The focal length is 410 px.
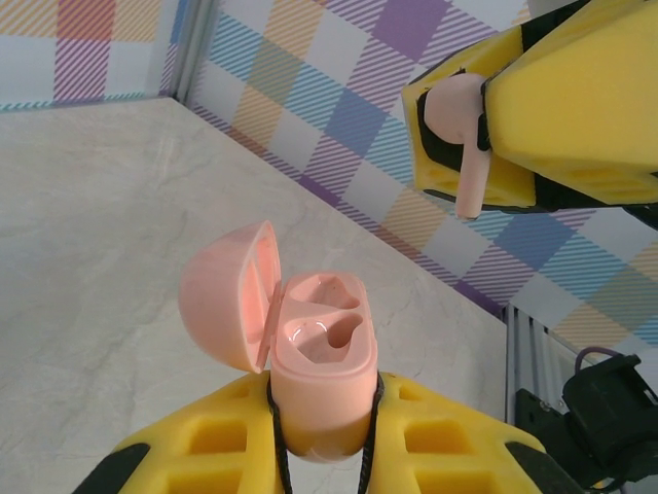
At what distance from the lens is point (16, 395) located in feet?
0.889

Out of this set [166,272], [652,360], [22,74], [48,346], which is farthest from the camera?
[652,360]

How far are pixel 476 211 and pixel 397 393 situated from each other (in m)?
0.046

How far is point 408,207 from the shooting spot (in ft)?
2.350

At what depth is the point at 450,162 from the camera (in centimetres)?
10.1

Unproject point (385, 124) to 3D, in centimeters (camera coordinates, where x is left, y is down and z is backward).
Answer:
(-10.4, -20.9, -67.8)

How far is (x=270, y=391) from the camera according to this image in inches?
3.09

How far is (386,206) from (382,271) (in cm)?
17.0

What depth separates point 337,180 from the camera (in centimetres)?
75.0

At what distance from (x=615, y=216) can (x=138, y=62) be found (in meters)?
0.798

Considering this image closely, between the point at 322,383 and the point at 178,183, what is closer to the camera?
the point at 322,383

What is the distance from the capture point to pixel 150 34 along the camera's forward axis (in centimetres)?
66.4

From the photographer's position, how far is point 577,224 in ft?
2.035

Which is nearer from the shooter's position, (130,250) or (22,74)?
(130,250)

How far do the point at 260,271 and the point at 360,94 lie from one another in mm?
650

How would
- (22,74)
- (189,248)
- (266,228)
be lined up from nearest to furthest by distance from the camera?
(266,228)
(189,248)
(22,74)

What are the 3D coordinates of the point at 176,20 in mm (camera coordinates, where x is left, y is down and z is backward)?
(256, -398, -697)

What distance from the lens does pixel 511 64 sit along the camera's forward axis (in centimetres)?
8.6

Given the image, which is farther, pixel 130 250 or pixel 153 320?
pixel 130 250

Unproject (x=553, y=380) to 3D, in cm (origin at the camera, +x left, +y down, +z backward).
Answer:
(-33.4, 19.1, -58.0)

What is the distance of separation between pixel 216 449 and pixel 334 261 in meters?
0.497

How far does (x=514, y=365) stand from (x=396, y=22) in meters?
0.539

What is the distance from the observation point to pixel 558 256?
649mm
